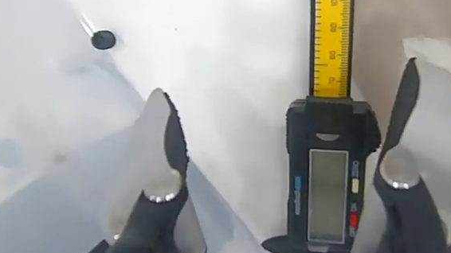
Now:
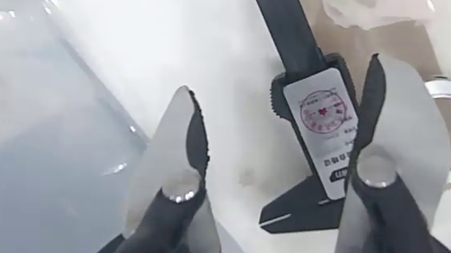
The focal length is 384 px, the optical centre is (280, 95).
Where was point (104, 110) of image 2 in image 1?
hidden
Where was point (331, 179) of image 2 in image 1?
hidden
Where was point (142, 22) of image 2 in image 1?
[204, 76]
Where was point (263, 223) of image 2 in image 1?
moved
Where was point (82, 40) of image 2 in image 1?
[144, 97]
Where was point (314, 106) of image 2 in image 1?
moved
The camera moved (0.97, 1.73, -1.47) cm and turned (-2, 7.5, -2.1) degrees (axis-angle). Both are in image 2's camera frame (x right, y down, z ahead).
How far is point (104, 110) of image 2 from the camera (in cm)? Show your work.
Match in image 1: hidden, so can't triangulate
Estimated depth ≈ 17.4 cm
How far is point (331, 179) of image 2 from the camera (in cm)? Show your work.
Match in image 1: hidden, so can't triangulate
Estimated depth ≈ 16.1 cm
